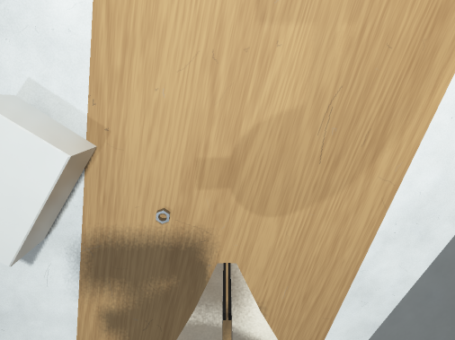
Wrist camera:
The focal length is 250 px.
- Is the box at column 20, row 174 left or right of the robot hand?
- Left
- In this picture, how far from the camera is the nut at column 161, row 219, in centimeters? No need to be exact.
- 19 cm
- how much left or right till im lined up with the nut at column 161, row 219
Give it in centimeters. No need to be exact.
- Left 5 cm
- how far left right up down to get on pixel column 315, row 4
Give it in centimeters. No need to be exact.
- Right 5 cm, up 12 cm
